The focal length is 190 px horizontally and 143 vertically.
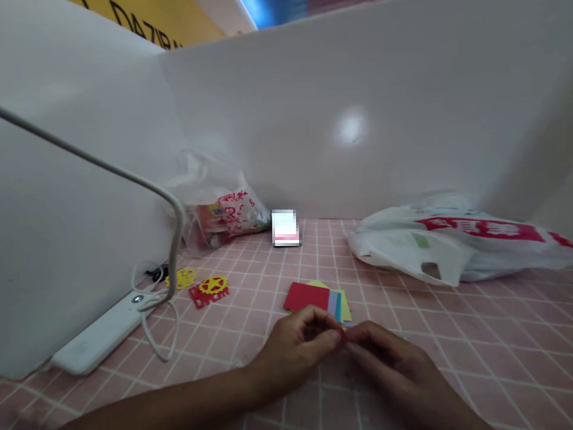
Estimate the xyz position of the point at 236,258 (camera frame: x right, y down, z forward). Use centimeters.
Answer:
(-13.3, 15.2, 46.9)

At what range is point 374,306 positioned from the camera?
1.117 ft

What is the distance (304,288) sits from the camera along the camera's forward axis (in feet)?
1.204

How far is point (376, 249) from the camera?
0.361 meters

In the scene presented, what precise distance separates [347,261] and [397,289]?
0.363 ft

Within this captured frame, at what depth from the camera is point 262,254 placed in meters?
0.484

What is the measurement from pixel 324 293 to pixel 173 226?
0.414 m

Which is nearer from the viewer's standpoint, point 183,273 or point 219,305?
point 219,305

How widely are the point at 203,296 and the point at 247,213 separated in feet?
0.878

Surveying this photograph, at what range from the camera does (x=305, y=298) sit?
34.3cm

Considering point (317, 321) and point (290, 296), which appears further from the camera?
point (290, 296)

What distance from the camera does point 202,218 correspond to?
46.6 cm

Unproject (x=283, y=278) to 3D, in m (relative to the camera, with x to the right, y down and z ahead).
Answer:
(-0.007, 0.182, 0.401)

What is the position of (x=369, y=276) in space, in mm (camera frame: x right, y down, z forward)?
(170, 171, 408)

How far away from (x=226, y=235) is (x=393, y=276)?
1.350 ft

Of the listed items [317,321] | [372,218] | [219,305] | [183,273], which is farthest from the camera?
[372,218]

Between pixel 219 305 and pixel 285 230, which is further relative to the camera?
pixel 285 230

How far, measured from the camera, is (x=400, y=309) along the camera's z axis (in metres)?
0.337

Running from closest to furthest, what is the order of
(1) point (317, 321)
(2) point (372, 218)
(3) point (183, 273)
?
(1) point (317, 321)
(3) point (183, 273)
(2) point (372, 218)

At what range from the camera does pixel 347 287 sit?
1.236 feet

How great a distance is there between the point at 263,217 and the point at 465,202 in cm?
52.9

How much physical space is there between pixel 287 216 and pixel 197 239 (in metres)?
0.279

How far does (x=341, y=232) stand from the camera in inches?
22.92
